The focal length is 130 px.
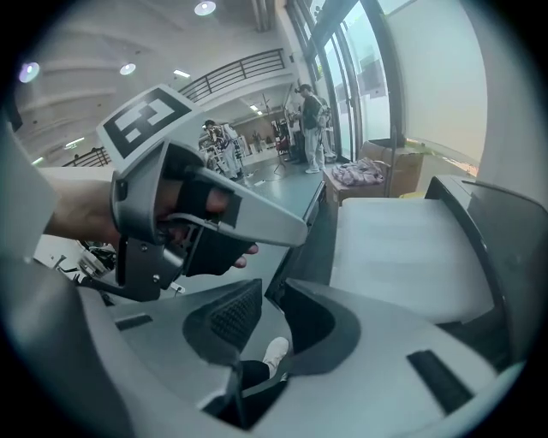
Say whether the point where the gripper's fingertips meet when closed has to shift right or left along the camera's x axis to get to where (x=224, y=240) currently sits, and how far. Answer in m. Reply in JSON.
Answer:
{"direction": "left", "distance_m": 0.041}

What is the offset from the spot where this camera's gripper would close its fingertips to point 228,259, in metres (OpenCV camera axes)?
(-0.042, -0.006, 0.024)

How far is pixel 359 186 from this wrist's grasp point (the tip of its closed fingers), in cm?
90.2

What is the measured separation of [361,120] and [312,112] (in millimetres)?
1057

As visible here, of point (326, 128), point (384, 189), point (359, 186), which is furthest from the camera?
point (326, 128)

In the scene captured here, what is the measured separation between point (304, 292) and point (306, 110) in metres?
2.901

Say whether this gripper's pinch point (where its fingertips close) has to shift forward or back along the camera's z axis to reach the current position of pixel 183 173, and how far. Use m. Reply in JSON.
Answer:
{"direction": "back", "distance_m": 0.021}

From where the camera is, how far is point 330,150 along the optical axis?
8.503ft

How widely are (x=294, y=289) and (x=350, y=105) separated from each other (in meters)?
2.353

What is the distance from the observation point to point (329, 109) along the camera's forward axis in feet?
6.461

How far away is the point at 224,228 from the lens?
0.297ft

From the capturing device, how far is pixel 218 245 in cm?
12.3

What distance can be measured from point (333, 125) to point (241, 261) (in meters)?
2.976

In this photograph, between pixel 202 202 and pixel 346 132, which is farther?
pixel 346 132

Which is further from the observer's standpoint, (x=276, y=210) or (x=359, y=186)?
(x=359, y=186)

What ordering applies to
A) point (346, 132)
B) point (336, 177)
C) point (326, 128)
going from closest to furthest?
1. point (336, 177)
2. point (346, 132)
3. point (326, 128)

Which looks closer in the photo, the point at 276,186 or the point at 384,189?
the point at 384,189

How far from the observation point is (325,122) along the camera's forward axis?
211.5cm

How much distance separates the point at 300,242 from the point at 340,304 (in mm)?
68

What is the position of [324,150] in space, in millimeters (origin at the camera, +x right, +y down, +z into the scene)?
(1133, -1453, 2582)

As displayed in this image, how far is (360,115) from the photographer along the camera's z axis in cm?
130.4

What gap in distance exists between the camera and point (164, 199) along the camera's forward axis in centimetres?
8.8

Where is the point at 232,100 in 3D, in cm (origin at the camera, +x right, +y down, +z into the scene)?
(-133.9, -374.9, 323.1)

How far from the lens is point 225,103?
3269 millimetres

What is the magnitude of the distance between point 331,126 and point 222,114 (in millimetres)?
3559

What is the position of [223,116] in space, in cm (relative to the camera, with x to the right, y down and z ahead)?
(-168.0, -334.9, 354.4)

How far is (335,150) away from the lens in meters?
2.408
